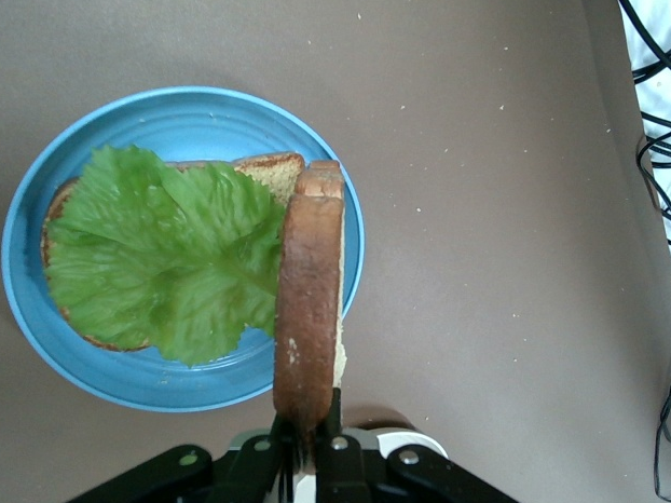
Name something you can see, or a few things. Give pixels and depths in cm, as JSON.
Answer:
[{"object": "top bread slice", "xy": [309, 303], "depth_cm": 11.5}, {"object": "blue plate", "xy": [194, 119], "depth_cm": 23.0}, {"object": "bottom slice", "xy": [263, 170], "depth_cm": 24.4}]

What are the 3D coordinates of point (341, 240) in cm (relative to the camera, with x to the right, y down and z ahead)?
(0.2, -0.3, 12.0)

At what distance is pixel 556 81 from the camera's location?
0.34 meters

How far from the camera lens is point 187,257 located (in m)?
0.22

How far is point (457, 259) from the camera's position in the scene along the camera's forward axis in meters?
0.36

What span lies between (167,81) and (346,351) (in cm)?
23.2

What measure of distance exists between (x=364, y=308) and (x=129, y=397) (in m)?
0.18

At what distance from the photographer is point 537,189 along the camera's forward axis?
0.38 metres

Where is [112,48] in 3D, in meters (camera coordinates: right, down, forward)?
(-0.114, -0.104, 0.214)

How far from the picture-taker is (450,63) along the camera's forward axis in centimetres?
29.7

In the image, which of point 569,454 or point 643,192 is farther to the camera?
point 569,454

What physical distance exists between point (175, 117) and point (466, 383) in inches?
14.14

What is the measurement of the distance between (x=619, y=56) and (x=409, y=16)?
22.3 cm

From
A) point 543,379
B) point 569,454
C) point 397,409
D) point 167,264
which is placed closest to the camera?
point 167,264

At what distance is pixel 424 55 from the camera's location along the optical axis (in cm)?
28.7

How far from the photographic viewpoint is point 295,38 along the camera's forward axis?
249 mm

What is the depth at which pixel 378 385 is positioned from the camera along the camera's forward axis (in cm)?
37.0

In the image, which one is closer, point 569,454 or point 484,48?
point 484,48
